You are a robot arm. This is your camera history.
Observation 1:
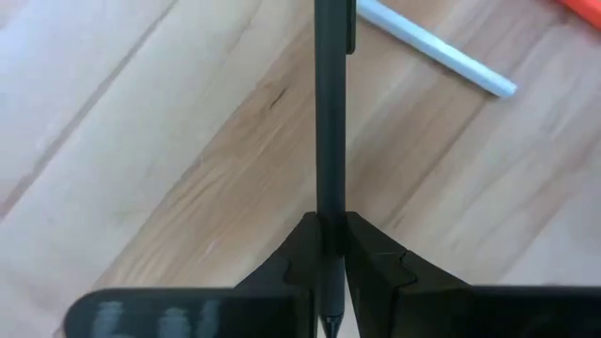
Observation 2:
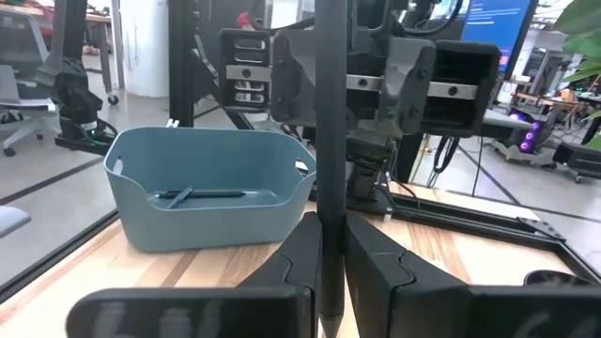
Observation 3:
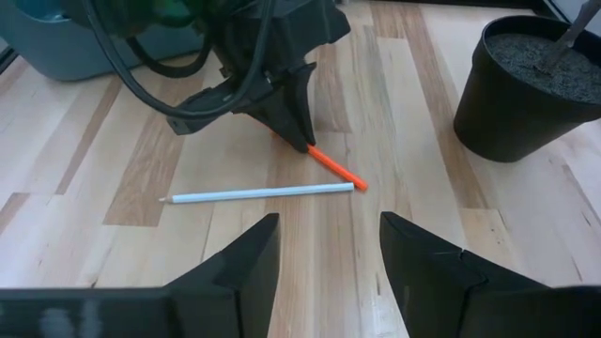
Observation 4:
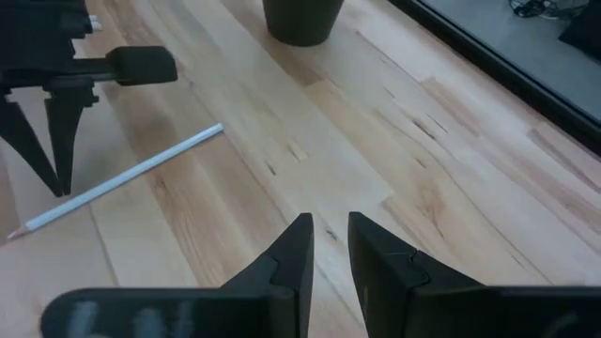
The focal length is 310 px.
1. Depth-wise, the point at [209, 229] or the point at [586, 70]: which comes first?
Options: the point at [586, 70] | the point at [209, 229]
the point at [209, 229]
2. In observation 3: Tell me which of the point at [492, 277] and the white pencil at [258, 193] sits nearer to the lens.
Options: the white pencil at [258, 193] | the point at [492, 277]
the point at [492, 277]
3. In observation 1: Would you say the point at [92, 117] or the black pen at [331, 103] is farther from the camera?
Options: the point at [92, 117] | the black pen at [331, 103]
the point at [92, 117]
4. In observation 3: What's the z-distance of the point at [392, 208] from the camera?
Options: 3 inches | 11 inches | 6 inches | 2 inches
11 inches
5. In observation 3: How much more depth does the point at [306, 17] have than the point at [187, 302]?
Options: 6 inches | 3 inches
6 inches
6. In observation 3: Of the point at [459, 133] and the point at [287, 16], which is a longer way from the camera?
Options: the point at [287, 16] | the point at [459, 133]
the point at [459, 133]
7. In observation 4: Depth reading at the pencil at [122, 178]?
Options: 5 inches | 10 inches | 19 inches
10 inches
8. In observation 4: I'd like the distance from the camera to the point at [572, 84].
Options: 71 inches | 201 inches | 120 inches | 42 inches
71 inches
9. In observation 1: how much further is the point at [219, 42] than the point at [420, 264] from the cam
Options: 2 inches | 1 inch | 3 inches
2 inches
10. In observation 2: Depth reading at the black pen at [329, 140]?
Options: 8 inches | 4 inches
4 inches
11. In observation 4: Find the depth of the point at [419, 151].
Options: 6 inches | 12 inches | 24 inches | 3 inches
12 inches
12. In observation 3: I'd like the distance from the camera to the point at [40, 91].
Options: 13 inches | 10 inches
13 inches
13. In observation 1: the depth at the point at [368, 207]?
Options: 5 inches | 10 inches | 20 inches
5 inches
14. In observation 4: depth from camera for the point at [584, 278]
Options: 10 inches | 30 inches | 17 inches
10 inches
